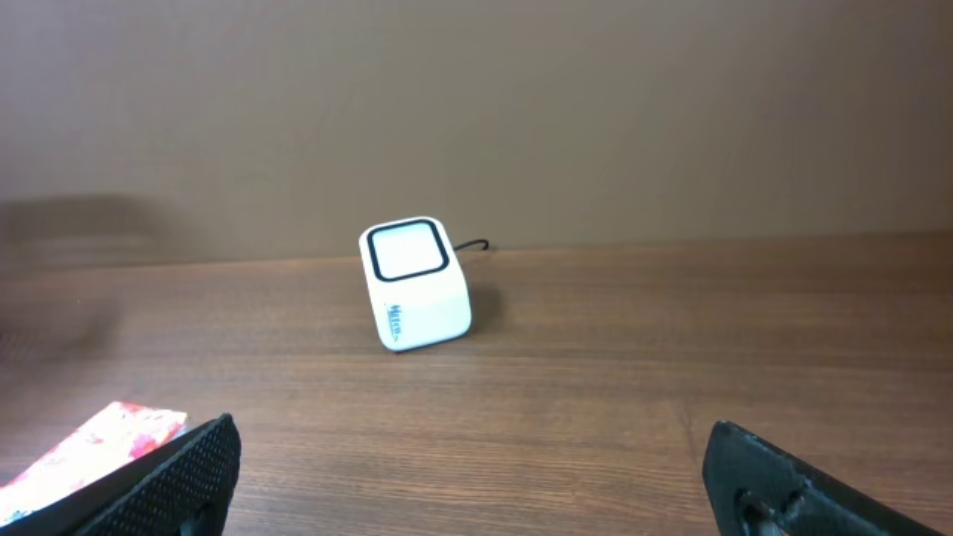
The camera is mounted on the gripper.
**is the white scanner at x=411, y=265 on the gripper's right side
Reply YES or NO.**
NO

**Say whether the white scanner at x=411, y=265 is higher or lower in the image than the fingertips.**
higher

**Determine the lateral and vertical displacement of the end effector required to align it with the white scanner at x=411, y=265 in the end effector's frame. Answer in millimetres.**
left by 60 / down by 120

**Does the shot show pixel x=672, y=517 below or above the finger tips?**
below

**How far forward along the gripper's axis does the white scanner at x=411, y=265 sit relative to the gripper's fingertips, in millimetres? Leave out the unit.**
348

